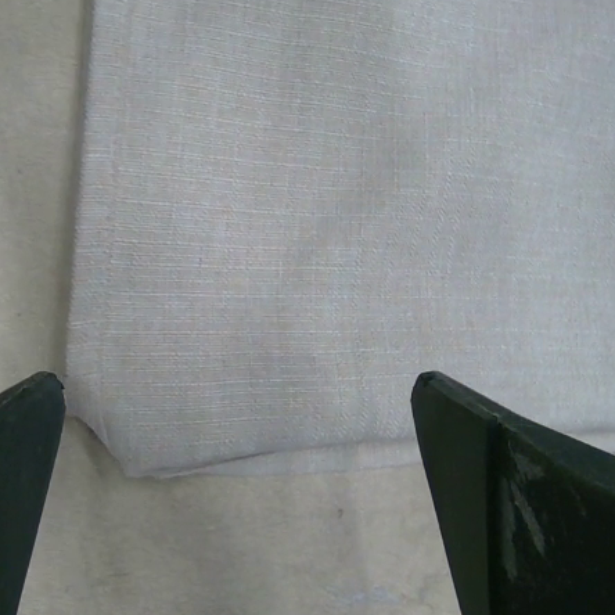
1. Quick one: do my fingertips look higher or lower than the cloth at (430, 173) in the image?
lower
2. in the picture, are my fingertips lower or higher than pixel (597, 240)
lower
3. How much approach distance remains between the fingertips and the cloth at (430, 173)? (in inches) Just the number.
3.3
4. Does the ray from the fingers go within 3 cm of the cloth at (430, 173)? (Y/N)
N
